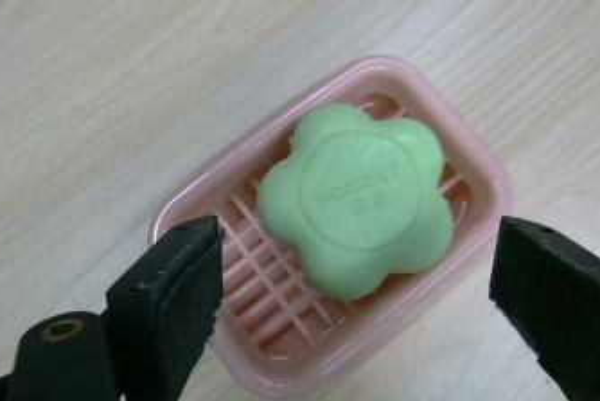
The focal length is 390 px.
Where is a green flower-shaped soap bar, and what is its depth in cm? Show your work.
Location: (352, 205)
Edge pixels: (270, 232), (443, 157)
Size in the image = √((443 - 270)² + (232 - 157)²) = 189 px
True size ≈ 6.2 cm
Depth = focal length × true size / size in the image = 390 × 6.2 / 189 = 12.8 cm
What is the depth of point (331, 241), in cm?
12.0
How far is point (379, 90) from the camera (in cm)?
15.9
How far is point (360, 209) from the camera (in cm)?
12.1
